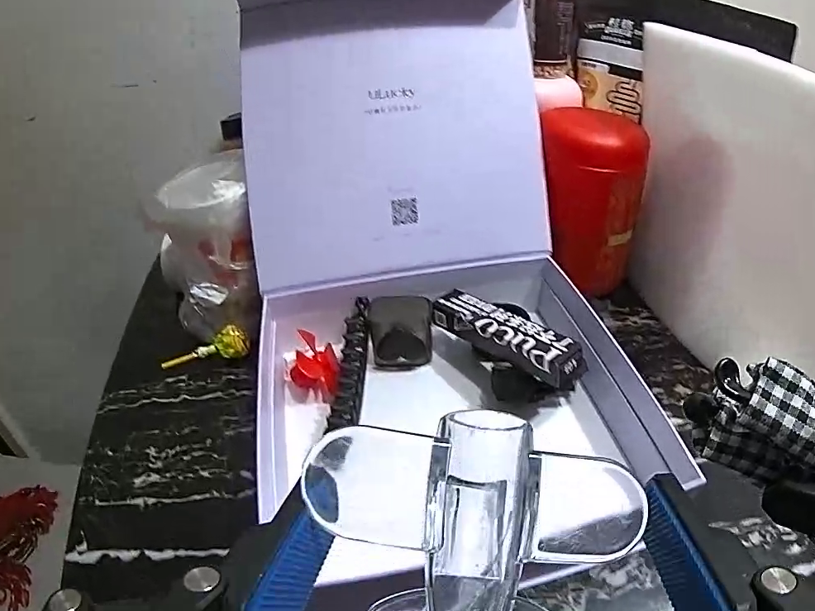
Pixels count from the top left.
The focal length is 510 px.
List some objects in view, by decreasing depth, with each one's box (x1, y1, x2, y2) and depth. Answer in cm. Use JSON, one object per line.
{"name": "red canister", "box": [541, 107, 650, 295], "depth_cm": 36.3}
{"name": "yellow lollipop", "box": [161, 324, 250, 369], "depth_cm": 36.1}
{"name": "black snack package", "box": [368, 296, 432, 369], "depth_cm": 34.8}
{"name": "black snack package", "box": [431, 289, 586, 389], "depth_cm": 30.1}

